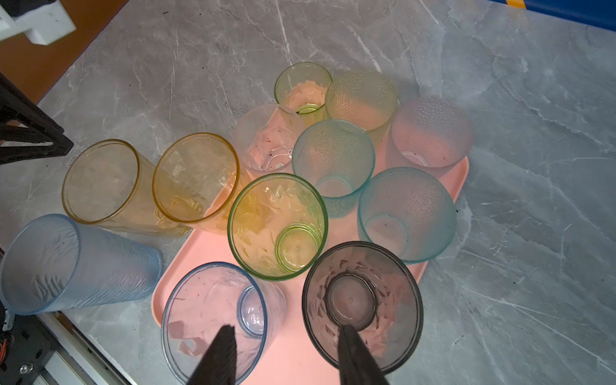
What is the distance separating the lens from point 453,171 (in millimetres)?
361

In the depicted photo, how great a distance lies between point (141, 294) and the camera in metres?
0.334

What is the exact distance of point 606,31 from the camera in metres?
0.412

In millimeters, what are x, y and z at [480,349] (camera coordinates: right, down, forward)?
(183, 156, 306)

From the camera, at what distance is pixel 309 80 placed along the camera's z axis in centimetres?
35.9

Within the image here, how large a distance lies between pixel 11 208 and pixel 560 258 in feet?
2.542

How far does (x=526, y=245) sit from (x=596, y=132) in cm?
17.4

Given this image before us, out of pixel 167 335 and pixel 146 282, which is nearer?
pixel 167 335

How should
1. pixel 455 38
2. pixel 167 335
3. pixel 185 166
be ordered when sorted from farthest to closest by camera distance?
pixel 455 38 > pixel 185 166 > pixel 167 335

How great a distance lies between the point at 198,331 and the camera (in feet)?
0.762

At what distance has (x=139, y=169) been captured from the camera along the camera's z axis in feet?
0.816

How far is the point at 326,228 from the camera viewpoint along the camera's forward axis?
214 mm

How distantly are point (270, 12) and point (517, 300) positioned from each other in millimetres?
545

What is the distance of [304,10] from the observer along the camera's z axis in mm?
483

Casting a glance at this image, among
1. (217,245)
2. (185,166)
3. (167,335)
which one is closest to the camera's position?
(167,335)

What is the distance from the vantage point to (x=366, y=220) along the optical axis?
0.785 feet

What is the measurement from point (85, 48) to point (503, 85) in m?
0.764

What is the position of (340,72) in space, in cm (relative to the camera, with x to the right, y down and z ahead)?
(5.0, -17.9, 43.4)

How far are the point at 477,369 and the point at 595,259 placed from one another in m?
0.176

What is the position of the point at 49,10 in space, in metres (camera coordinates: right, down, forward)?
(-0.180, -0.118, 0.175)

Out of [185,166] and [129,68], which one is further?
[129,68]

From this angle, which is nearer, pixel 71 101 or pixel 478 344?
pixel 478 344

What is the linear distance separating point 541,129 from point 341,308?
340 millimetres
